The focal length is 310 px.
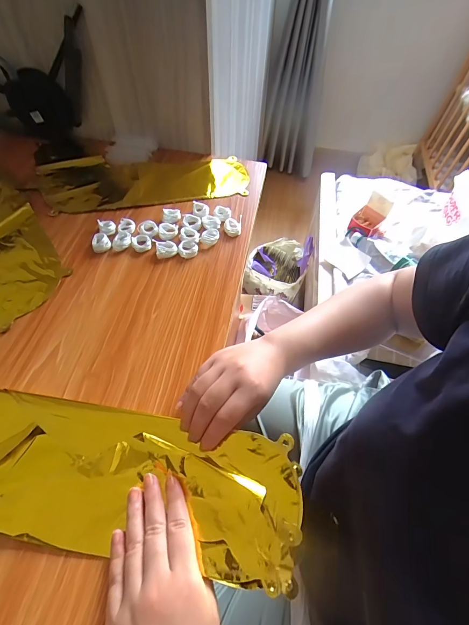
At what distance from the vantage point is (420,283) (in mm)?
340

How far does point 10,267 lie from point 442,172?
64.26 inches

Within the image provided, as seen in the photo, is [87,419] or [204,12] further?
[204,12]

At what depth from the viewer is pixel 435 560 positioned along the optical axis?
0.650 ft

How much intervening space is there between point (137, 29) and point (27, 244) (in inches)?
14.91

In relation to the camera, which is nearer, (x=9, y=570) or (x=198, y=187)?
(x=9, y=570)

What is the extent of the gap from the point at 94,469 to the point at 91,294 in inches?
8.70

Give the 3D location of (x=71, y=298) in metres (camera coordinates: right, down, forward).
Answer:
(-0.218, -0.019, 0.418)

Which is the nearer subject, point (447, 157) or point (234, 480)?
point (234, 480)

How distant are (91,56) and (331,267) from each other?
70.8cm

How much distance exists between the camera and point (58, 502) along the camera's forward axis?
28.9 cm

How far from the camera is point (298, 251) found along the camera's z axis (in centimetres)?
126.4

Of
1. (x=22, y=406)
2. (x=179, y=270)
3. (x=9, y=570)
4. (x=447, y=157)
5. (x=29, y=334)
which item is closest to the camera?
(x=9, y=570)

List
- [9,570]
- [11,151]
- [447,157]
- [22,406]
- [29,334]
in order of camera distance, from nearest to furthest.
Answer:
1. [9,570]
2. [22,406]
3. [29,334]
4. [11,151]
5. [447,157]

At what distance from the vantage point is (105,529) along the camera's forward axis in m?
0.28

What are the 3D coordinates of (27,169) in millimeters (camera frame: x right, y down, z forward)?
(-377, -259, 568)

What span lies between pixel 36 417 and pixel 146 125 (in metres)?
0.55

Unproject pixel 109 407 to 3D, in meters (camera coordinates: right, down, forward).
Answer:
(-0.134, 0.103, 0.336)

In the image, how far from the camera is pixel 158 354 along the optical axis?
14.84 inches

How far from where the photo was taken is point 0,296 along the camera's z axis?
16.42 inches

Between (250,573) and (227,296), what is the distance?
0.30m

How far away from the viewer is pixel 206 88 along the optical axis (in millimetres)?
541

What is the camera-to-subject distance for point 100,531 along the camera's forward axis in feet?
0.91
